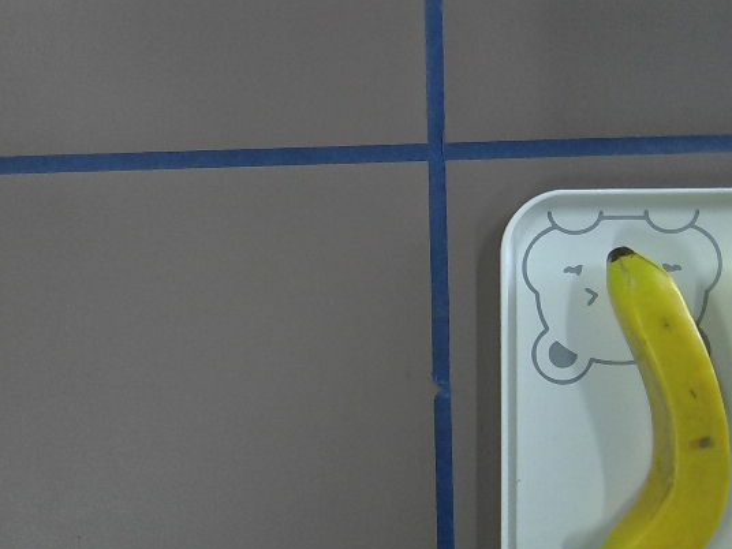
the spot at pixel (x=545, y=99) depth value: 36.1 centimeters
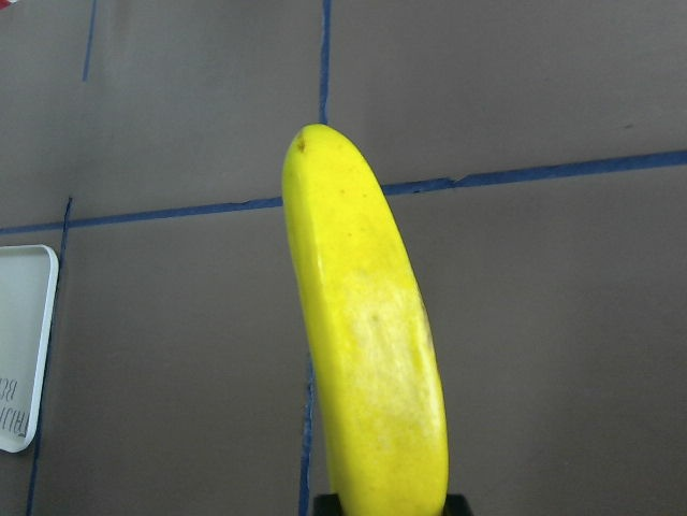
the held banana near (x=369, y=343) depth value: 13.3 centimeters
